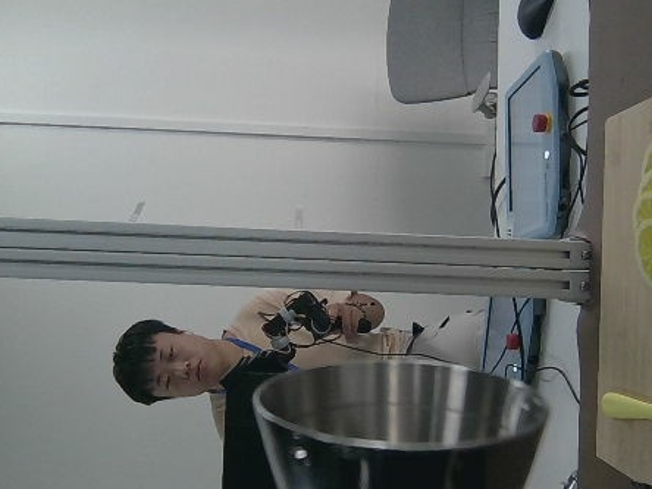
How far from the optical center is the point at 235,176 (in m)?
2.664

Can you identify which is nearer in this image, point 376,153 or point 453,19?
point 453,19

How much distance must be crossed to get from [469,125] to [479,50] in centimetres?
52.8

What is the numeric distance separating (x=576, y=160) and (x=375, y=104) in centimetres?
174.8

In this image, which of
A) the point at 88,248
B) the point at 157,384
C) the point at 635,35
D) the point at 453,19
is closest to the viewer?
the point at 635,35

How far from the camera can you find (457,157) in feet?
8.900

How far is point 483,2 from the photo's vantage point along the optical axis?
2.237m

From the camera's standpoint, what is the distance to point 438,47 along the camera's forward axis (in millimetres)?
2254

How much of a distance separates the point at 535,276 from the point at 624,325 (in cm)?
11.9

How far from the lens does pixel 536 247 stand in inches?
27.99

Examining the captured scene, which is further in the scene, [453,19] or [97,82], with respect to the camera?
[97,82]

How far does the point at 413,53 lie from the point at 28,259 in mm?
1778

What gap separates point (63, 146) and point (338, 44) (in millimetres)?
1130

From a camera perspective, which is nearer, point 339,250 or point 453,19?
point 339,250

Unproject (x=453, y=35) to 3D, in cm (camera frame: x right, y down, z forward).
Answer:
(41.7, -68.4, 226.4)

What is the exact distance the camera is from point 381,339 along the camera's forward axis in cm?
187.8

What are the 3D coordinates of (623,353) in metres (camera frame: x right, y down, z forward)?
(0.268, 0.098, 0.609)

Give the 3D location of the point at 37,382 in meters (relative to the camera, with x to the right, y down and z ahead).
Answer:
(-1.082, 0.518, 2.559)

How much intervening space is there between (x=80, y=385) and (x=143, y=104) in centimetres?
109.5

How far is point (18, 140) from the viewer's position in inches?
103.62

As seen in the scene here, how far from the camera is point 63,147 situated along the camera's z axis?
8.655 ft

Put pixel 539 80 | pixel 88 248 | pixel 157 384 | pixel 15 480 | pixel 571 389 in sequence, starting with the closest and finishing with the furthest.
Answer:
pixel 88 248 → pixel 571 389 → pixel 539 80 → pixel 157 384 → pixel 15 480

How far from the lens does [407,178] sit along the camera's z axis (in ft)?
8.849
